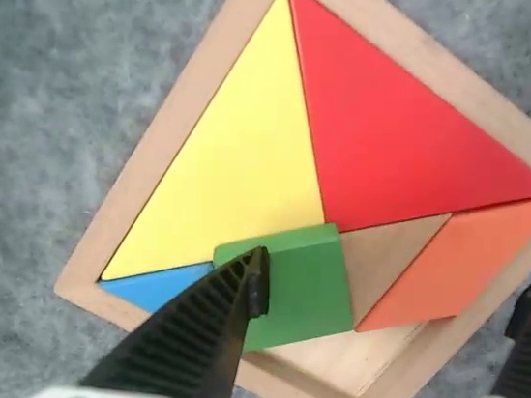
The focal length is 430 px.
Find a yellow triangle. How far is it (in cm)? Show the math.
Position in the image: (242, 181)
Endpoints: (191, 134), (322, 216)
Span in pixels = √((322 − 191)² + (216 − 134)²) = 155 px
Physical span ≈ 4.5 cm
Depth = focal length × physical span / span in pixels = 430 × 4.5 / 155 = 12.5 cm
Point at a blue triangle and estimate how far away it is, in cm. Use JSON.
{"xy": [149, 292], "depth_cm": 13.4}
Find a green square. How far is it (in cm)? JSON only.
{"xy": [310, 297], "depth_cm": 13.2}
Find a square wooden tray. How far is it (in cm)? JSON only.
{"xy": [351, 377], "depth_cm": 15.7}
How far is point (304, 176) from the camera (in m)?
0.126
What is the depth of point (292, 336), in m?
0.137
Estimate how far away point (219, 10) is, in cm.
11.6
